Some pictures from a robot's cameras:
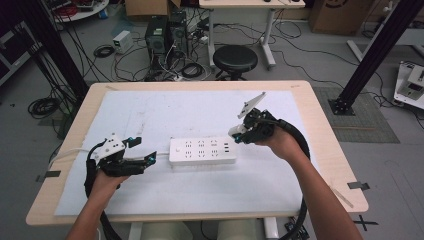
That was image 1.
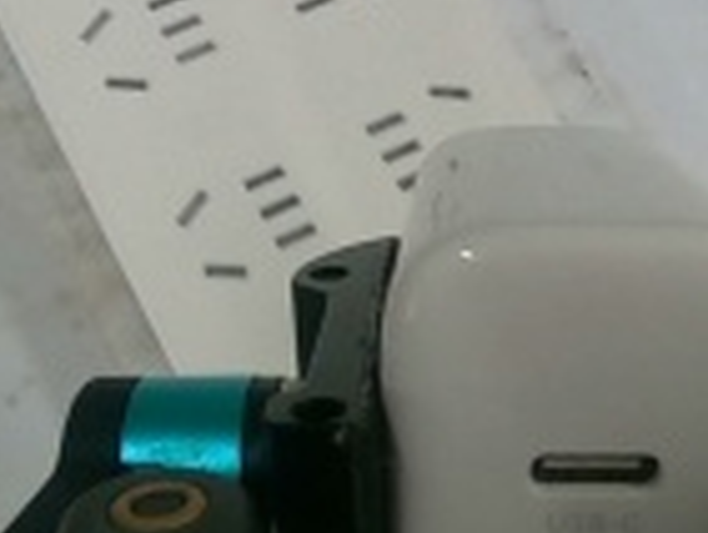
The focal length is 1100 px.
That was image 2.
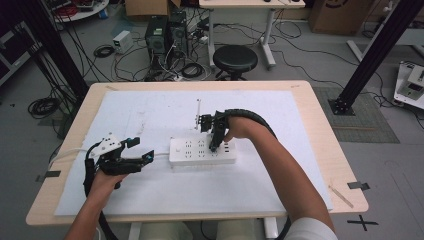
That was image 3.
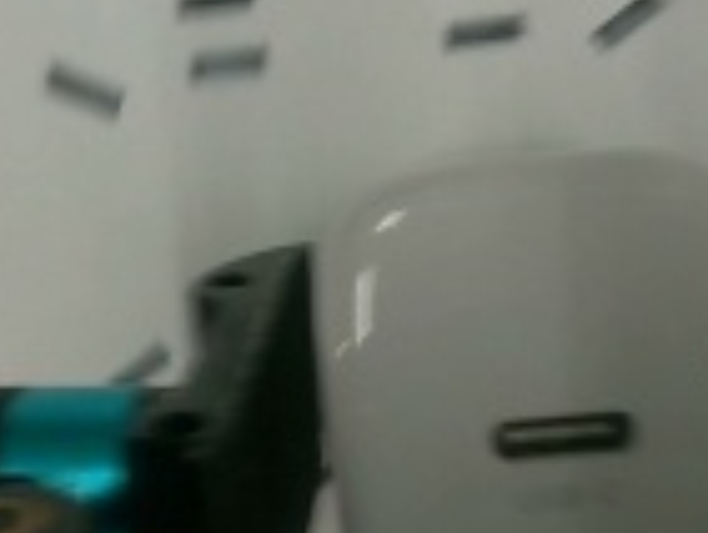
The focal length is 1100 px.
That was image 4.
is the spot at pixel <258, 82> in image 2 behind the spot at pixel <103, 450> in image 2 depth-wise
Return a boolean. true
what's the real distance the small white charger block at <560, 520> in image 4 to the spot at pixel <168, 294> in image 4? Measured point to point, the small white charger block at <560, 520> in image 4 and the spot at pixel <168, 294> in image 4 are 50 millimeters apart.
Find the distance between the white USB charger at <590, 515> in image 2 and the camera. The white USB charger at <590, 515> in image 2 sits 85 millimeters from the camera.
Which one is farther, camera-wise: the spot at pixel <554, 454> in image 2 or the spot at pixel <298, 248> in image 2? Of the spot at pixel <554, 454> in image 2 and the spot at pixel <298, 248> in image 2, the one with the larger depth is the spot at pixel <298, 248> in image 2.
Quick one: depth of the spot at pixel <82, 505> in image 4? The spot at pixel <82, 505> in image 4 is at a depth of 72 millimeters.
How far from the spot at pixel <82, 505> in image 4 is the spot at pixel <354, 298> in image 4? distance from the spot at pixel <354, 298> in image 4 to the spot at pixel <82, 505> in image 4 is roughly 26 millimeters
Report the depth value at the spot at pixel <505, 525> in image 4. From the lens, the spot at pixel <505, 525> in image 4 is about 83 millimeters away.
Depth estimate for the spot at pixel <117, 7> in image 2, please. From where the picture was taken, the spot at pixel <117, 7> in image 2 is about 221 millimeters away.
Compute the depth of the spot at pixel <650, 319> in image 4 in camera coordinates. Looking through the camera, the spot at pixel <650, 319> in image 4 is about 82 millimeters away.
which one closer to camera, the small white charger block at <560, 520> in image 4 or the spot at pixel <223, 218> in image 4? Of the small white charger block at <560, 520> in image 4 and the spot at pixel <223, 218> in image 4, nearest the camera position is the small white charger block at <560, 520> in image 4.
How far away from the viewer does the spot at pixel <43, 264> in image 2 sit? As far as I can tell, the spot at pixel <43, 264> in image 2 is 233 millimeters from the camera.
